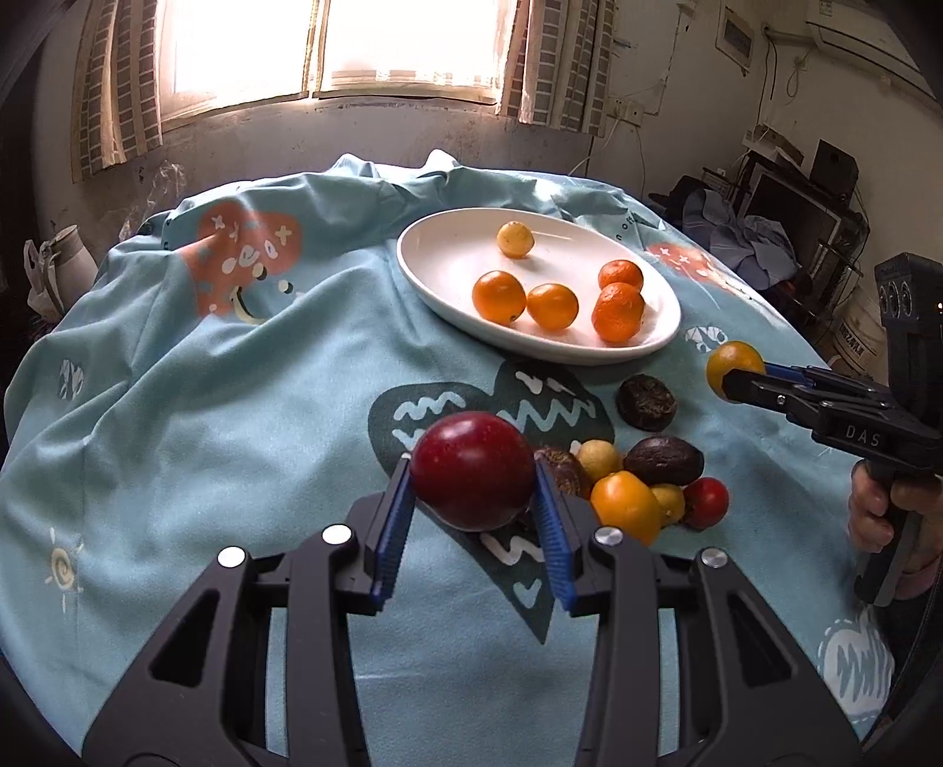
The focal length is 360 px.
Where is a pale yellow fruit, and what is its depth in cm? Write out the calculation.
Pixel: (515, 241)
Opposite edges: (501, 226), (527, 252)
Apparent size = sqrt((527 - 501)^2 + (252 - 226)^2) = 37 px
Real size: about 3.6 cm
Depth = focal length * real size / apparent size = 360 * 3.6 / 37 = 35.0 cm
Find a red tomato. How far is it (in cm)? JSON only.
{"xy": [705, 496], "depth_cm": 16.0}
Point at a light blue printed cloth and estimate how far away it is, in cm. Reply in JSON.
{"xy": [250, 363], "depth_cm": 19.9}
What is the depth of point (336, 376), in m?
0.212
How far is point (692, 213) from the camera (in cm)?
96.0
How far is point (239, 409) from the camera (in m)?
0.182
